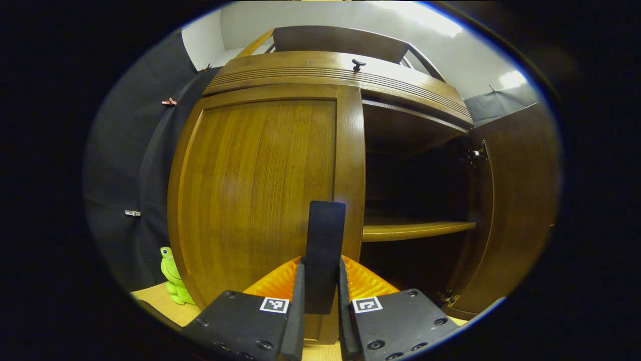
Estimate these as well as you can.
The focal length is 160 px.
Tell me if the surface at 289,124 is beyond 0.3 meters from the camera. Reply YES or NO.

NO

What distance is the dark handle at 325,235 from the camera at? Use meters. A rough figure will do.

The depth of the dark handle at 325,235 is 0.13 meters.

quick q: the surface at 237,269 under 0.33 meters from the cam? Reply YES or NO.

YES

Give me the depth of the surface at 302,81. Use meters. A rough figure will do.

In camera coordinates, the surface at 302,81 has a depth of 0.20 meters.

What's the straight distance from the dark handle at 325,235 over to the surface at 259,213? Use meters. A rough figure will do.

The vector from the dark handle at 325,235 to the surface at 259,213 has a length of 0.08 meters.

Tell me the distance between the surface at 326,184 and the surface at 289,124. Use meters. A rough figure will do.

From the surface at 326,184 to the surface at 289,124 it is 0.09 meters.

Give the depth of the surface at 326,184 relative to the camera. Use meters. A rough figure will do.

The distance between the lens and the surface at 326,184 is 0.17 meters.

How far is the surface at 259,213 from where the picture was taken? Use meters. A rough figure will do.

Relative to the camera, the surface at 259,213 sits at a depth of 0.16 meters.

